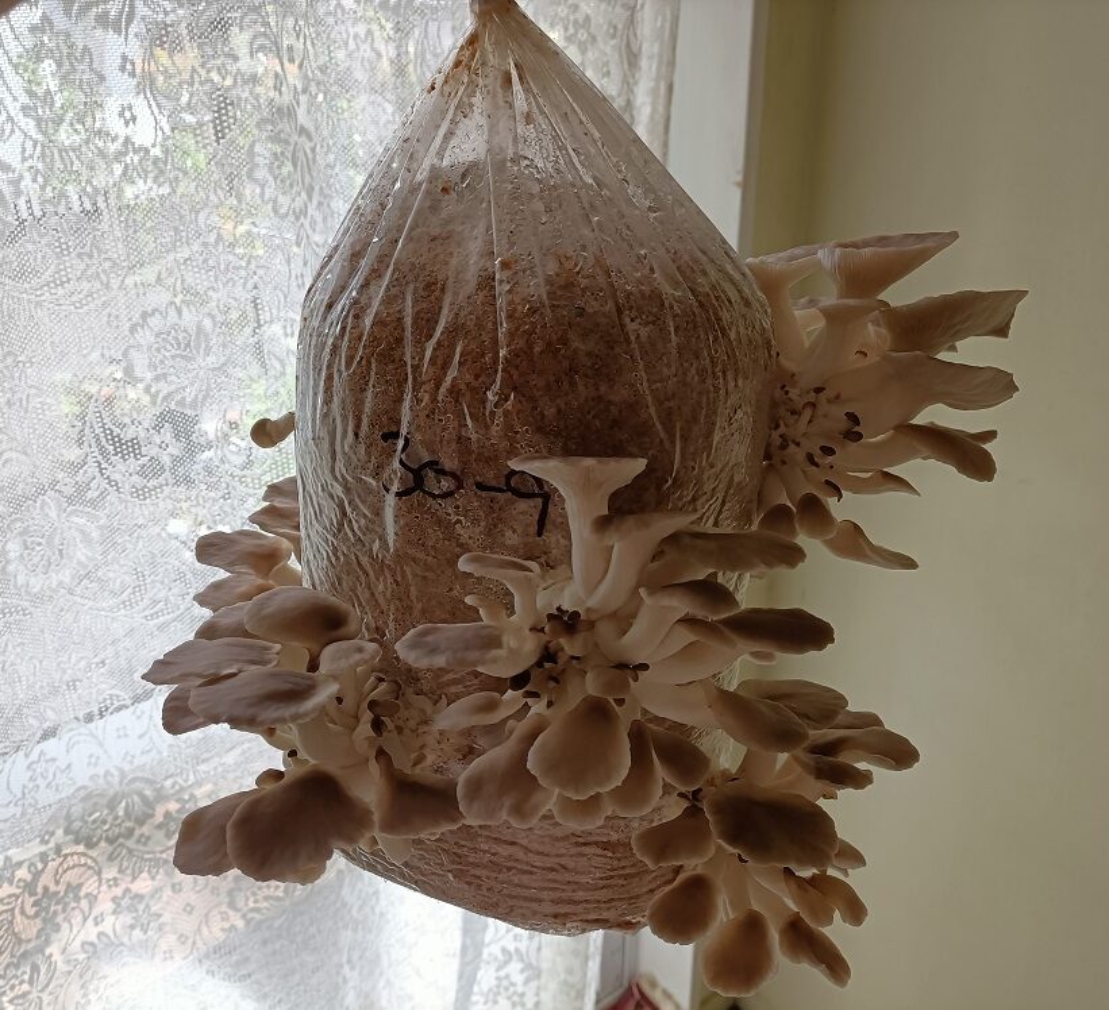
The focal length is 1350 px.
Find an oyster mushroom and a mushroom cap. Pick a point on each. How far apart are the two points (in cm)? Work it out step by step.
Oyster mushroom: pixel (262, 698), depth: about 47.8 cm
Mushroom cap: pixel (296, 825), depth: about 48.6 cm
Gap in the image plane: about 4.8 cm
Depth gap = 48.6 - 47.8 = 0.8 cm
Distance = sqrt(gap in the image plane^2 + depth gap^2) = sqrt(4.8^2 + 0.8^2) = 4.9 cm
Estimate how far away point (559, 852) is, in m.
0.60
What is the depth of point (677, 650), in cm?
52.8
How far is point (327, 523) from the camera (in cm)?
60.2
